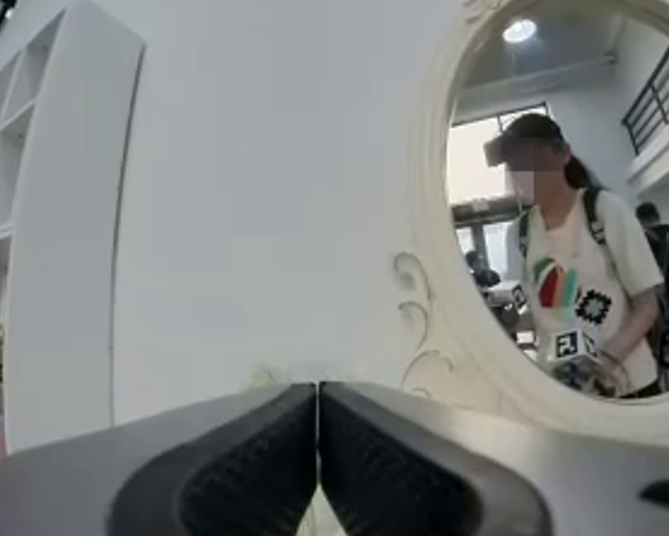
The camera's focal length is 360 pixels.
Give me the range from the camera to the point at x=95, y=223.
74.3 cm

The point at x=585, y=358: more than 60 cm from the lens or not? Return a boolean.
false

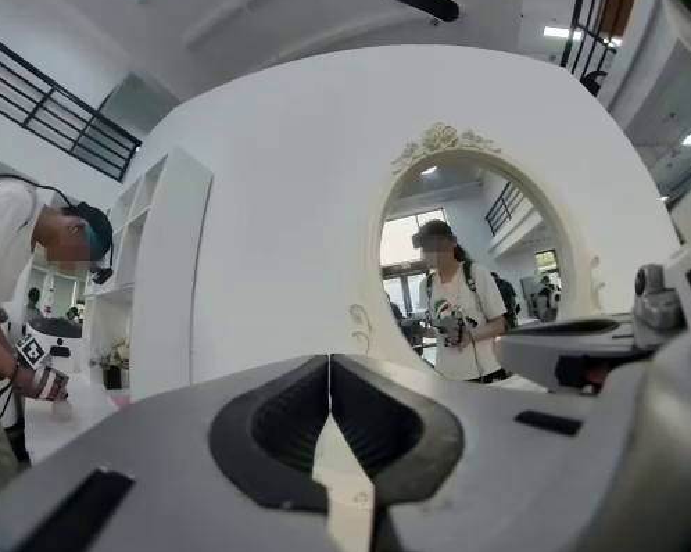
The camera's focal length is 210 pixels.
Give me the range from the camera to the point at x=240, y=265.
67.4 cm

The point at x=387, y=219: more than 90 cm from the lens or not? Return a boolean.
false

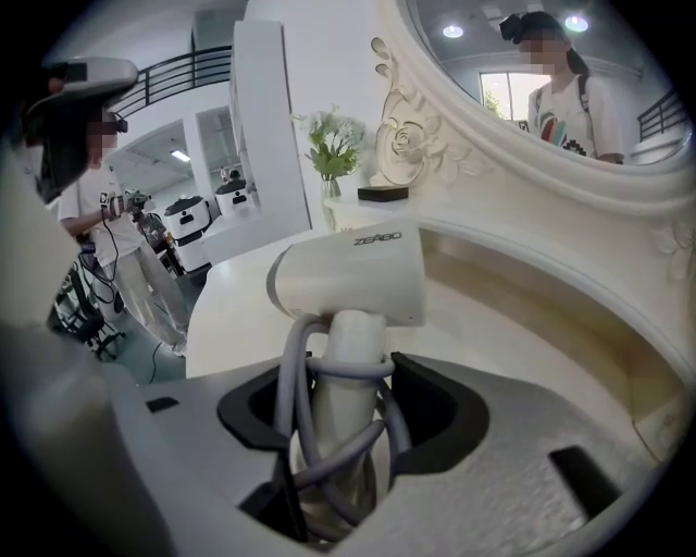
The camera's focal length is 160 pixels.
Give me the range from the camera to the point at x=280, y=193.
77.8 cm

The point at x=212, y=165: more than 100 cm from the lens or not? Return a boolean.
true

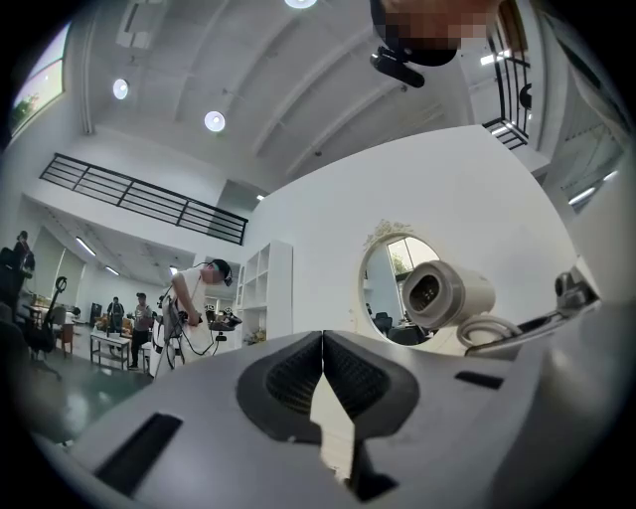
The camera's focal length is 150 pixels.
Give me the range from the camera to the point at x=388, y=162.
93.2 cm

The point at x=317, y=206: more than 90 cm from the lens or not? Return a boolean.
true

